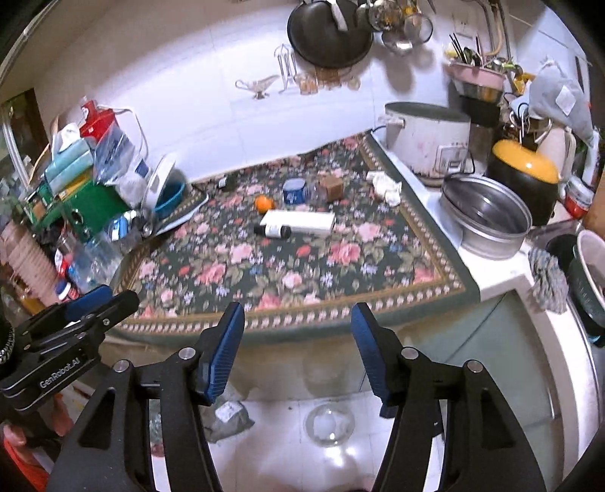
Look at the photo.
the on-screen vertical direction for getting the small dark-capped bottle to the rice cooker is up
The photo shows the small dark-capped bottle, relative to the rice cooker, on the left.
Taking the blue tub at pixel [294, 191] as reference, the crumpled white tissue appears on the right side in the photo.
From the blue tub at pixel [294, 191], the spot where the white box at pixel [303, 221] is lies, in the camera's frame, 1.8 cm to the right, 7.8 cm down and 6.1 cm back.
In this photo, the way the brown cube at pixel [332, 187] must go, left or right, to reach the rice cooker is right.
